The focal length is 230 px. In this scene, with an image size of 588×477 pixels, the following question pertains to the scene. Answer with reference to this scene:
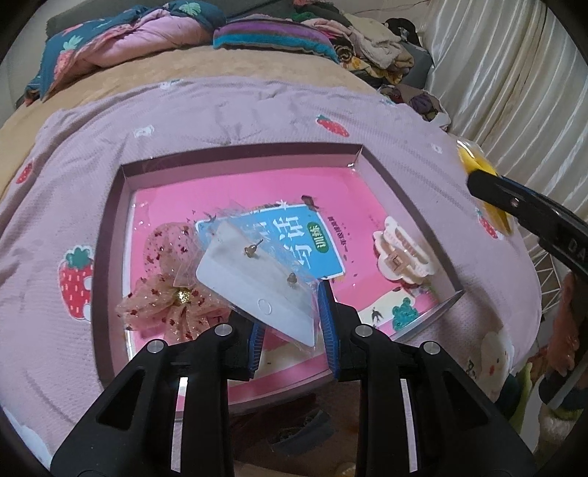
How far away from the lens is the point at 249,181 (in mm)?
243

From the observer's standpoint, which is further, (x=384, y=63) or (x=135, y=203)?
(x=384, y=63)

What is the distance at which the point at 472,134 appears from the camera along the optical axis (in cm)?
102.8

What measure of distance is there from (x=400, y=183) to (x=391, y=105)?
40.1 cm

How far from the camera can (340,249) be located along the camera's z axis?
21.3 centimetres

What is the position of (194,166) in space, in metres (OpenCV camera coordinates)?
(-0.107, -0.073, 0.220)

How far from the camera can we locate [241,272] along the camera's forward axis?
8.8cm

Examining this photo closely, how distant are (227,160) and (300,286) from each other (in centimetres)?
17.9

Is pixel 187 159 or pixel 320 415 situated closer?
pixel 320 415

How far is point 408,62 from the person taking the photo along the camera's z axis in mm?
1188

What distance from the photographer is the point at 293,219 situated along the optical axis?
0.722 ft

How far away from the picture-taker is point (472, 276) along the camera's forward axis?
0.760ft

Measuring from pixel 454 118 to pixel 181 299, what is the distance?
71.01 inches

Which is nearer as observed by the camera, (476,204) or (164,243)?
(164,243)

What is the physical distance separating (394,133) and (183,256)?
1.491ft

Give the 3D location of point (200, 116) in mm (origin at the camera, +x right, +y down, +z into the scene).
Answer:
(-147, -186, 301)

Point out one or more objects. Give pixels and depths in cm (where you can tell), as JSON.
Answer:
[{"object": "pink printed sheet", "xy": [294, 190], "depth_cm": 24.9}, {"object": "shallow box", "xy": [235, 157], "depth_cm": 23.4}, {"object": "sheer pink hair bow", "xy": [172, 293], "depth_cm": 13.5}, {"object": "earring card", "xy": [257, 284]}]

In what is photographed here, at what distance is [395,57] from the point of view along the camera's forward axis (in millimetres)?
1141
